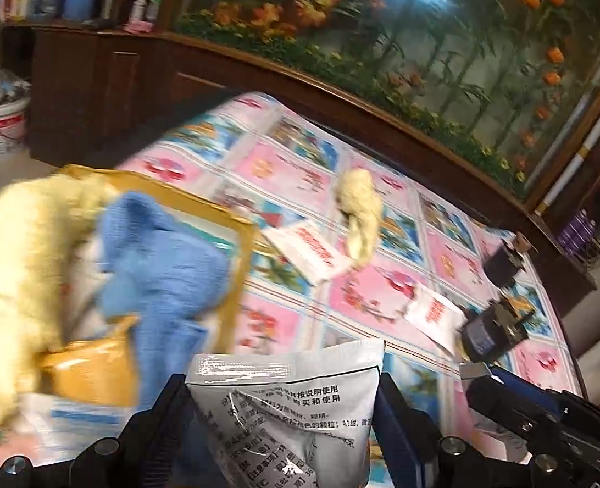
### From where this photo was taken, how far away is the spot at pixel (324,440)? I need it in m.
0.096 m

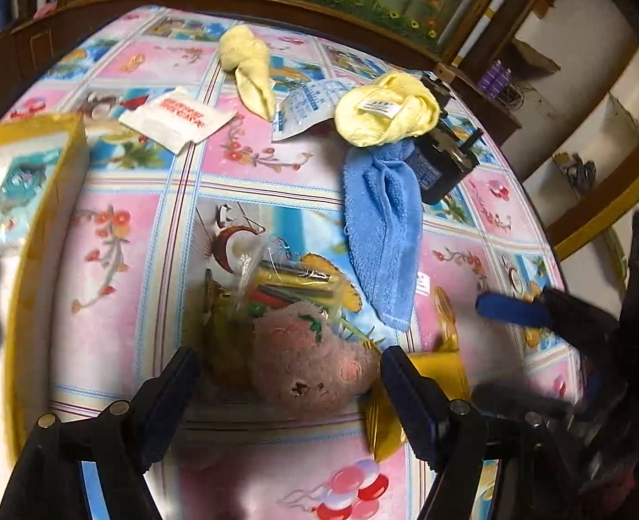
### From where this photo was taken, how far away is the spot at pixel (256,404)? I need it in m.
0.123 m

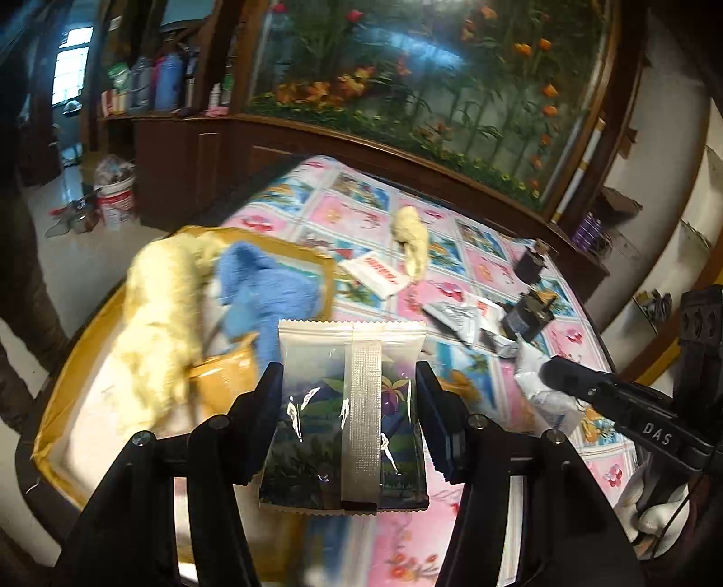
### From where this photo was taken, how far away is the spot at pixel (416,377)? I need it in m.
0.107 m

